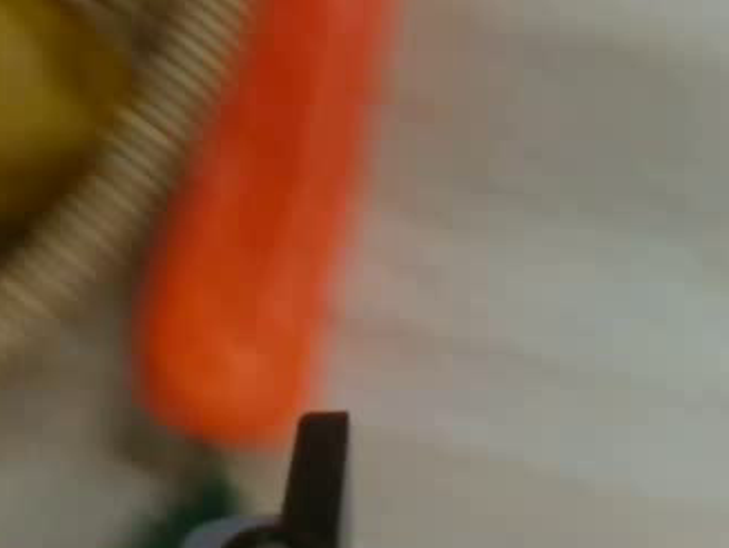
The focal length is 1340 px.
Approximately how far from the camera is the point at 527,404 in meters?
0.29

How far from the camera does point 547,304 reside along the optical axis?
0.30 metres

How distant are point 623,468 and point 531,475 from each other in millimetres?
20

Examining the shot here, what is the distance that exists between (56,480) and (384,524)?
7.5 centimetres

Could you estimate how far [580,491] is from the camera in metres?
0.29

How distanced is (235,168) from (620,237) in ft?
0.28

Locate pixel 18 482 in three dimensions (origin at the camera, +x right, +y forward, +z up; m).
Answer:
(-0.078, 0.311, -0.047)

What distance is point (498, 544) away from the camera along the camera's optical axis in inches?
11.59

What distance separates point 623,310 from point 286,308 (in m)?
0.07

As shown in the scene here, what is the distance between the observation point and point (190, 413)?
0.917ft

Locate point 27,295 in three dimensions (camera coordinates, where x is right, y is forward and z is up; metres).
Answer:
(-0.063, 0.259, -0.004)

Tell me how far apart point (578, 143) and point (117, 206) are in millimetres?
104

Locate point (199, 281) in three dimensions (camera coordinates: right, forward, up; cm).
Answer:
(-3.3, 27.5, -0.2)

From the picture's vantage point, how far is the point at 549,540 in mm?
293

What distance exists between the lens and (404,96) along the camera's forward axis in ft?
1.00

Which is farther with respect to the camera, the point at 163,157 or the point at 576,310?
the point at 576,310

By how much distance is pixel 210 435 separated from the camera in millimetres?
282

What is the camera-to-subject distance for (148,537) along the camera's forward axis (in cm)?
30.5

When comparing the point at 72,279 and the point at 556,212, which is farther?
the point at 556,212

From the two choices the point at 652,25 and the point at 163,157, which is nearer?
the point at 163,157

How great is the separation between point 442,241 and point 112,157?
0.270 ft
